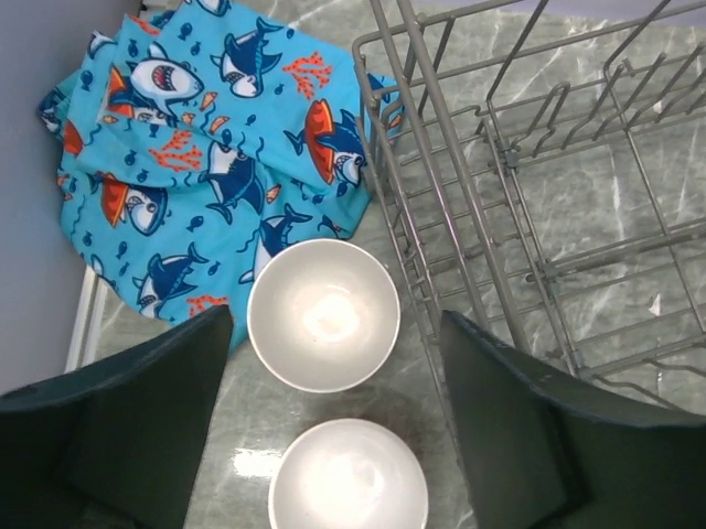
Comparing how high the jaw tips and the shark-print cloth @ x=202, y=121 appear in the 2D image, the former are lower.
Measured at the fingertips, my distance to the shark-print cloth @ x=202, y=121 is 28 centimeters.
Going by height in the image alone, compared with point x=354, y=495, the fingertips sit higher.
